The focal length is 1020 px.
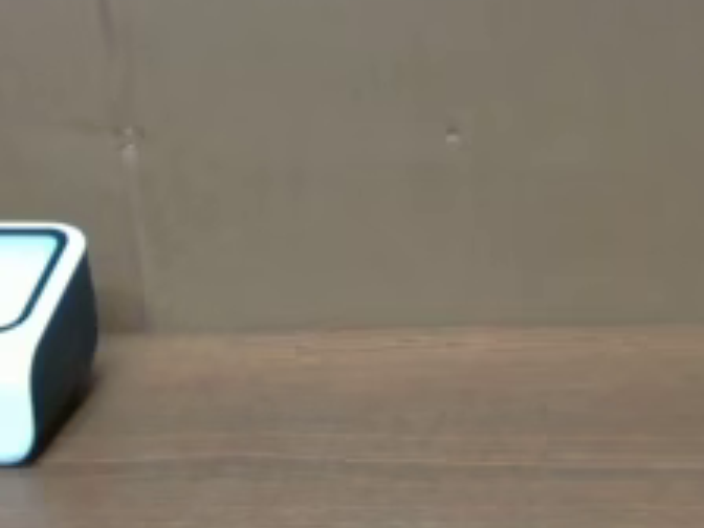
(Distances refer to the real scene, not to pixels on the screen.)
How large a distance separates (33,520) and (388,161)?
0.948 ft

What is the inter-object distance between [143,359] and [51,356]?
0.101 m

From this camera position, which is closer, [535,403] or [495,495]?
[495,495]

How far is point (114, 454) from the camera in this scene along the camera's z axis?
0.512 m

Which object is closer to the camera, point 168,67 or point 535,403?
point 535,403

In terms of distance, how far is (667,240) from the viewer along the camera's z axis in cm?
61.4

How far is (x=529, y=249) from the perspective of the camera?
62.2 centimetres

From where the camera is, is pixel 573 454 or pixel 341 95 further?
pixel 341 95

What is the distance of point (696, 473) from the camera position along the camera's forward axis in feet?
1.535

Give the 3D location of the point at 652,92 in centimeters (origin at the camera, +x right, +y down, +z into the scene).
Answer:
(16.8, -9.5, 58.7)

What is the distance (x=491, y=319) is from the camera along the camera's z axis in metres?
0.638

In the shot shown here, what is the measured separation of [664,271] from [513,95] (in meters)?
0.141

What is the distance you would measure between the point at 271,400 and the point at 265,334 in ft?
0.300

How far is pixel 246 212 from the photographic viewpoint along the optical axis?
0.630 meters

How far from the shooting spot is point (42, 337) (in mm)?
502

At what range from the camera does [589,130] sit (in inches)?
23.49

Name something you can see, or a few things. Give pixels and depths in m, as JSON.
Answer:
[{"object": "brown cardboard wall", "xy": [598, 51], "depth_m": 0.582}]

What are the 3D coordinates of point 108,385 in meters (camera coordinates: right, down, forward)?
(-0.142, 0.071, 0.589)
